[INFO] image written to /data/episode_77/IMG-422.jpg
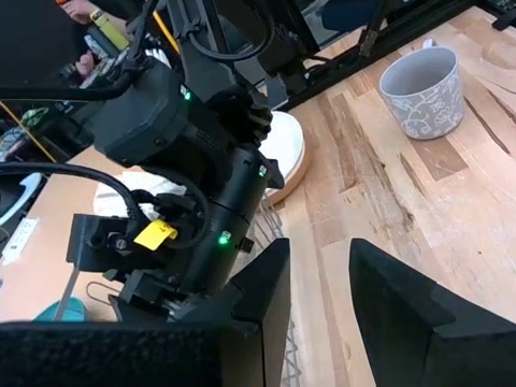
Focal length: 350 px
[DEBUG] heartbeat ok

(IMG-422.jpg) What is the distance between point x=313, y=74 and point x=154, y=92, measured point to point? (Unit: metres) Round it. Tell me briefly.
The distance separating point x=313, y=74 and point x=154, y=92 is roughly 0.61 meters.
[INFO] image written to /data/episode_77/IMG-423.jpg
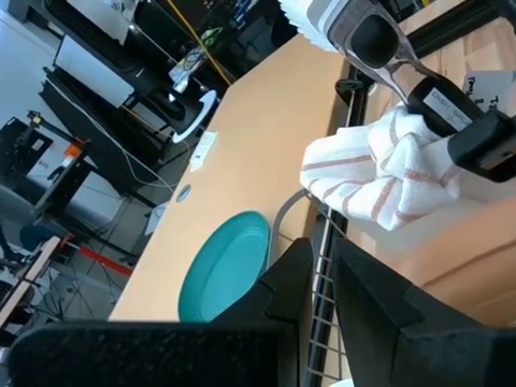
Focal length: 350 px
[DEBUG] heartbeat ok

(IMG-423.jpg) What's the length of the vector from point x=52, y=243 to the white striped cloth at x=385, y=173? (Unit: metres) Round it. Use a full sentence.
A string stretched from point x=52, y=243 to the white striped cloth at x=385, y=173 would measure 2.77 meters.
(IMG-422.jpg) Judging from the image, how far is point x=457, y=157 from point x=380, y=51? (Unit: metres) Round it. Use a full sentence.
The actual distance between point x=457, y=157 and point x=380, y=51 is close to 0.36 meters.
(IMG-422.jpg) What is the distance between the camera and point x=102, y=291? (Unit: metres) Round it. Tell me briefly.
Point x=102, y=291 has a depth from the camera of 0.74 meters.
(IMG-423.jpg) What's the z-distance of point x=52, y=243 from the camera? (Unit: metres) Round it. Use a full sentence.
From the look of it, point x=52, y=243 is 2.53 meters from the camera.
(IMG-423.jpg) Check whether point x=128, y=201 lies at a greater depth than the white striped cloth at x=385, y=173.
yes
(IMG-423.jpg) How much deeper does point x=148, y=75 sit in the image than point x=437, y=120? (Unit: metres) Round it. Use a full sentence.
How much farther point x=148, y=75 is than point x=437, y=120 from the camera: 1.96 meters.
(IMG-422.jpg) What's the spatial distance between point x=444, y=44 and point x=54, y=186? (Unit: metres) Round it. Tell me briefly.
The straight-line distance between point x=444, y=44 and point x=54, y=186 is 1.45 meters.
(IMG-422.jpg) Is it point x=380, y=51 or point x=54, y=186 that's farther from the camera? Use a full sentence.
Of the pair point x=380, y=51 and point x=54, y=186, the one farther out is point x=54, y=186.
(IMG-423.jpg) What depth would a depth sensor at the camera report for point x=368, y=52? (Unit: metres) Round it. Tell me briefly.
The distance from the camera to point x=368, y=52 is 0.24 meters.
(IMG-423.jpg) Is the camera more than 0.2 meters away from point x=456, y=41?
yes
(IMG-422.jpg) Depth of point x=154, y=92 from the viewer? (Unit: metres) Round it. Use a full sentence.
Seen from the camera, point x=154, y=92 lies at a depth of 0.22 meters.
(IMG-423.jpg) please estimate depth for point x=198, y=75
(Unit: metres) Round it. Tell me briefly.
Looking through the camera, point x=198, y=75 is about 2.55 meters away.
